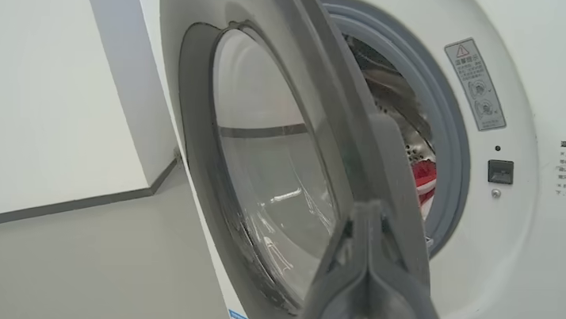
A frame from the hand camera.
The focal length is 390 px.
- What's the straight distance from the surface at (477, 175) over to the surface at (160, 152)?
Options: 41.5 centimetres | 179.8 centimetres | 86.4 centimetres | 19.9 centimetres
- 179.8 centimetres
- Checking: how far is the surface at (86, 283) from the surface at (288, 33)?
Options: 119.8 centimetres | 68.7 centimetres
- 119.8 centimetres
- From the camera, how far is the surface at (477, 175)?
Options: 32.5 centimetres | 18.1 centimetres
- 32.5 centimetres
